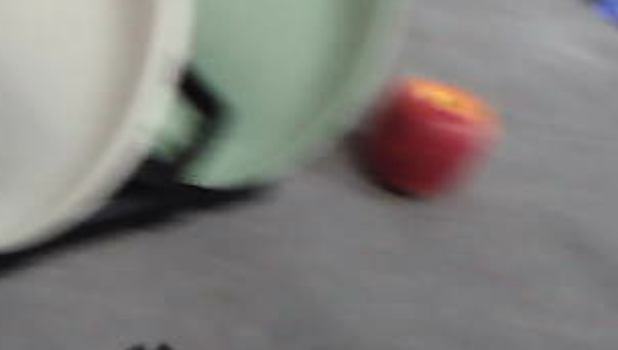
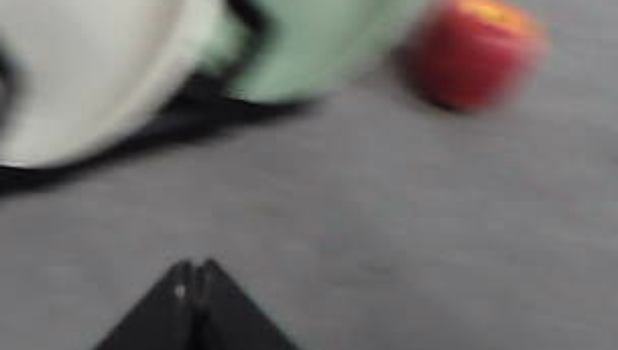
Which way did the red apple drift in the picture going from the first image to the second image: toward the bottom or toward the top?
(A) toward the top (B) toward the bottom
A
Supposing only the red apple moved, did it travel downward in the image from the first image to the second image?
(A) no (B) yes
A
